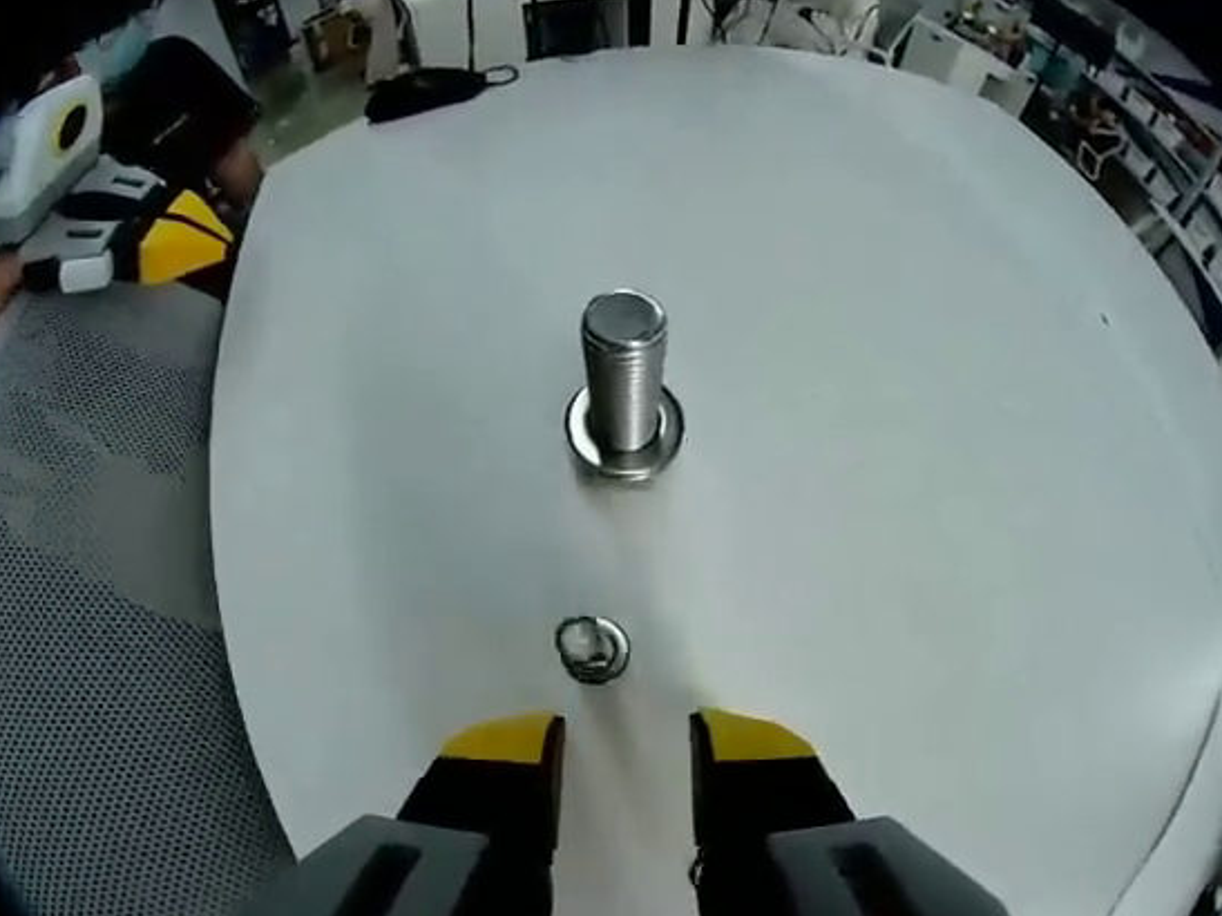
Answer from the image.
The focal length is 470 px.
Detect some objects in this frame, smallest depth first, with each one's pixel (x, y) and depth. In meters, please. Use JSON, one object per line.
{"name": "silver metal bolt", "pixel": [624, 334], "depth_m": 0.097}
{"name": "silver metal bolt", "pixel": [590, 649], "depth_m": 0.139}

